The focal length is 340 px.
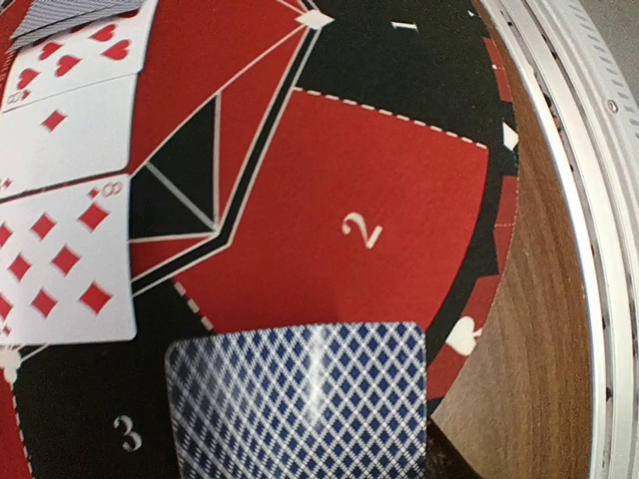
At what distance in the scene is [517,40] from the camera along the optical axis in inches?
6.13

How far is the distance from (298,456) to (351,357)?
0.02m

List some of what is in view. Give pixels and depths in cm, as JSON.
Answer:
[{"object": "blue-backed card", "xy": [301, 400], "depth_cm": 6.1}]

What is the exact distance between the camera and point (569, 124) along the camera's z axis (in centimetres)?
14.9

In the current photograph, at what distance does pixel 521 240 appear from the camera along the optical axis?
131 mm

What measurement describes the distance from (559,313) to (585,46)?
0.20 metres

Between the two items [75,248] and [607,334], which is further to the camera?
[607,334]

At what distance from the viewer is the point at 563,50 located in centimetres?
16.0

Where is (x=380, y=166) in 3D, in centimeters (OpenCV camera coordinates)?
(2.0, -3.2, 12.5)

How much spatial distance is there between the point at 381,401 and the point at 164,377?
0.259ft

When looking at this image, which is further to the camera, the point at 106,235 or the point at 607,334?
the point at 607,334

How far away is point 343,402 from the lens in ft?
0.21

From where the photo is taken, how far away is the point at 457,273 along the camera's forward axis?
0.12m

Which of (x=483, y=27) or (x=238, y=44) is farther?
(x=483, y=27)

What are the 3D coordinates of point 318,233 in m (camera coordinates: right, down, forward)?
(-0.004, -0.006, 0.117)

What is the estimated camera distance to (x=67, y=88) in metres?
0.11

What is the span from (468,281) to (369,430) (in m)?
0.08

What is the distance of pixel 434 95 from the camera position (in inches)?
5.30
